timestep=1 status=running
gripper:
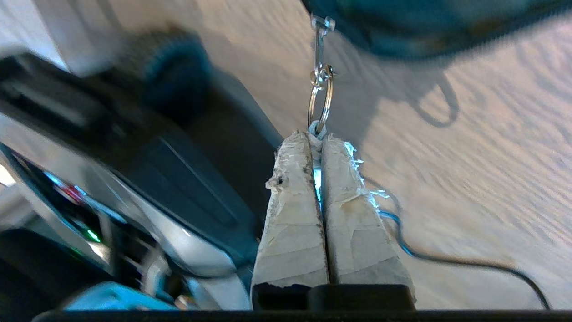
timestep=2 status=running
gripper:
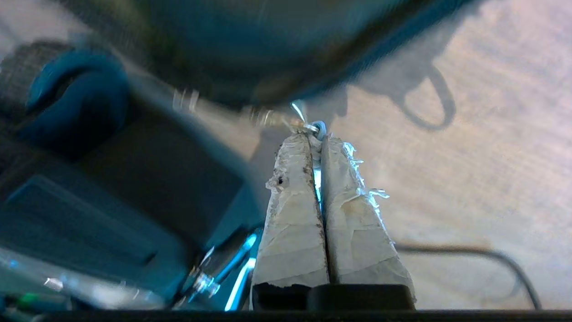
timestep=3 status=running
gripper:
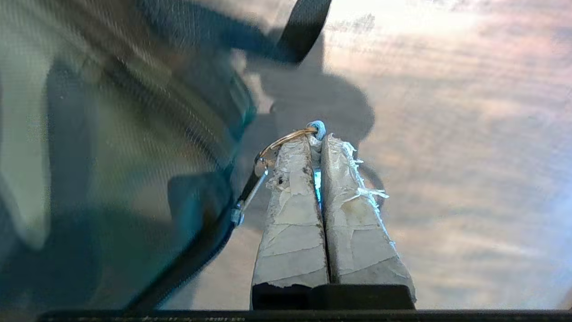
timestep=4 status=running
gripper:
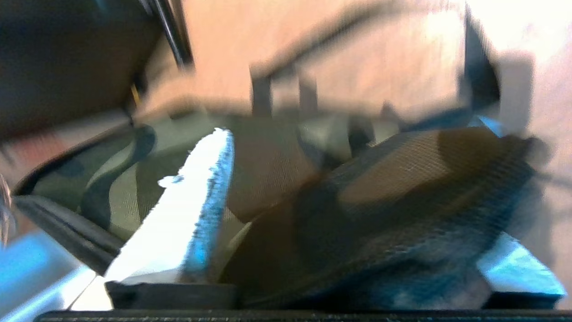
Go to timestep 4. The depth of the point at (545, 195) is 300 mm.
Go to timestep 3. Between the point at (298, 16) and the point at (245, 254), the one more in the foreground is the point at (298, 16).
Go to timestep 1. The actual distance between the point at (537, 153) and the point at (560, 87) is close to 84 mm.
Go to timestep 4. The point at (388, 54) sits 325 mm from the camera.
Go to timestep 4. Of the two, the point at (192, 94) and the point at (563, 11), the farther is the point at (192, 94).
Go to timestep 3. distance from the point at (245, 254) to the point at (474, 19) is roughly 322 mm
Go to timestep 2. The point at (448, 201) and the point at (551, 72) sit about 200 mm from each other.
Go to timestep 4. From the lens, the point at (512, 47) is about 268 mm away.
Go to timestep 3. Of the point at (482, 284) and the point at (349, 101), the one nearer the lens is the point at (349, 101).
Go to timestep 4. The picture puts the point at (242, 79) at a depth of 438 mm.
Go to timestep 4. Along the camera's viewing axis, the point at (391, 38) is 316 mm out.
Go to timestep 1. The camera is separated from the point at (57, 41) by 628 mm.
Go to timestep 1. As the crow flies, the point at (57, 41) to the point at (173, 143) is 548 mm.
